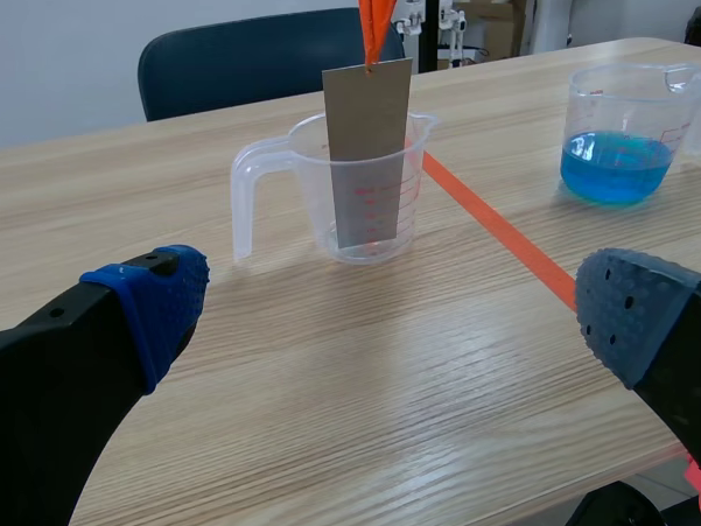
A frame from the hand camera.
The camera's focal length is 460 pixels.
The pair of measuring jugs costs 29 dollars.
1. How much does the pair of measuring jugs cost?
29 dollars
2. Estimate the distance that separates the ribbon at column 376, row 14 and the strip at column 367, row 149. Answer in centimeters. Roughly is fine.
8
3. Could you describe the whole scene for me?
A light wood-grain table holds two clear jugs with red markings, and an orange line runs across the tabletop. One jug has a flat grey-brown piece with an orange ribbon standing in it, while the other contains blue liquid. A dark chair back is behind the table, and blue-tipped gripper fingers reach in from both sides.
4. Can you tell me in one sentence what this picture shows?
Two black gripper fingers with blue textured tips face a wooden table holding clear measuring jugs, one with a flat grey-brown piece in it and the other with blue liquid.
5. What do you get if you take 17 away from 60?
43
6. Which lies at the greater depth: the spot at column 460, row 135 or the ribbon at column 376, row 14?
spot at column 460, row 135
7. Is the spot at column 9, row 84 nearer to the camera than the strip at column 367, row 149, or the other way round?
strip at column 367, row 149
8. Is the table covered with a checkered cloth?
No, it's bare.
